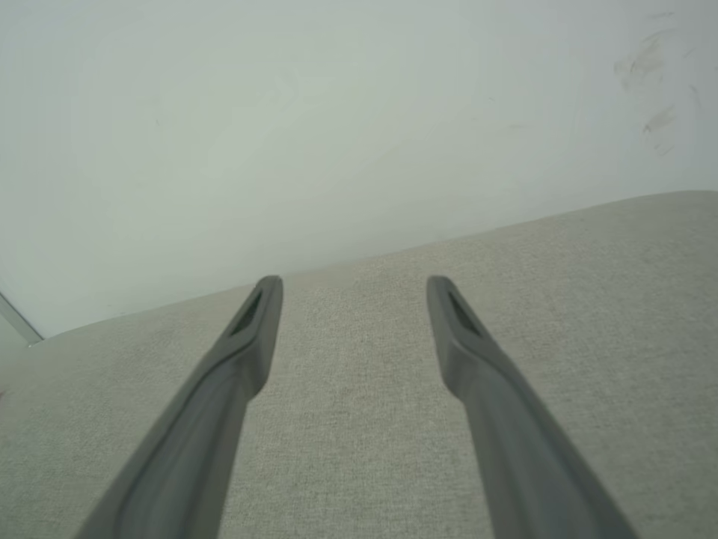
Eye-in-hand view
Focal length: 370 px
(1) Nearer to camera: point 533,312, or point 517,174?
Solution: point 533,312
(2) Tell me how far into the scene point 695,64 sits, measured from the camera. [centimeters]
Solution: 49.3
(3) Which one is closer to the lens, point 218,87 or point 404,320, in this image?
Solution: point 404,320
